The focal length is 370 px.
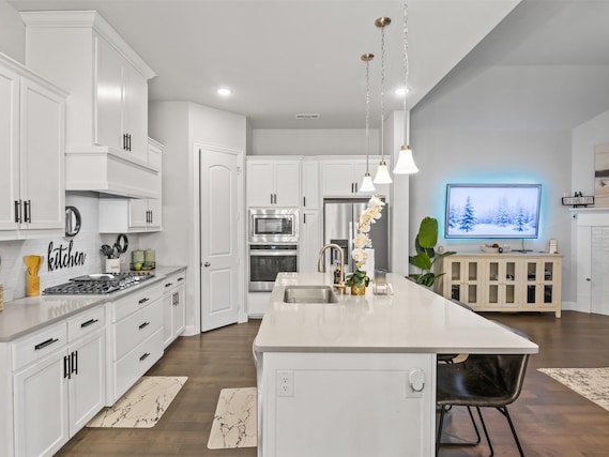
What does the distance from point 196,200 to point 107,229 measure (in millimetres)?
1217

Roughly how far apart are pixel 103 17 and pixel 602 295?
7212 mm

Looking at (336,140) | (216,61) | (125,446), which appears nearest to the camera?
(125,446)

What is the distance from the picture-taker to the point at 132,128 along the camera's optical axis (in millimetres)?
3240

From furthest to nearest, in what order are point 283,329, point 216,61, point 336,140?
point 336,140, point 216,61, point 283,329

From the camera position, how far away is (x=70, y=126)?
260 cm

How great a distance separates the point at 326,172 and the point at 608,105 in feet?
14.2

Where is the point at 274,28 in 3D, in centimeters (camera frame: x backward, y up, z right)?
(-280, 153, -23)

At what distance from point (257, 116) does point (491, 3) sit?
3.27 meters

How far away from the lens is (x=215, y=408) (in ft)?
8.92

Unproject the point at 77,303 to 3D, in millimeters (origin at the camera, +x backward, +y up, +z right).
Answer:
(-2329, -484, -1465)

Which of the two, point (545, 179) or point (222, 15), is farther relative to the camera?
point (545, 179)

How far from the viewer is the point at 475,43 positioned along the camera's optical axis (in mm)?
3070

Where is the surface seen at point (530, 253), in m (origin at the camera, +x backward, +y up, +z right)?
(-5.65, -0.38, 3.43)

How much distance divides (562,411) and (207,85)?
4.32 m

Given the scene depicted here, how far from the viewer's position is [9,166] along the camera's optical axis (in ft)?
6.66

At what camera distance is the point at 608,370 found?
3.51m

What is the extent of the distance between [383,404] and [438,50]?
2921mm

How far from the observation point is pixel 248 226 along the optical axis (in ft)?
16.8

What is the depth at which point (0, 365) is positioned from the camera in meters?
1.69

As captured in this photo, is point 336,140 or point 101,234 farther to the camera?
point 336,140

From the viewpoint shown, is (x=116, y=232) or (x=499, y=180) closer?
(x=116, y=232)

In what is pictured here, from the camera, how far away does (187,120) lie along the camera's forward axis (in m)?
4.43
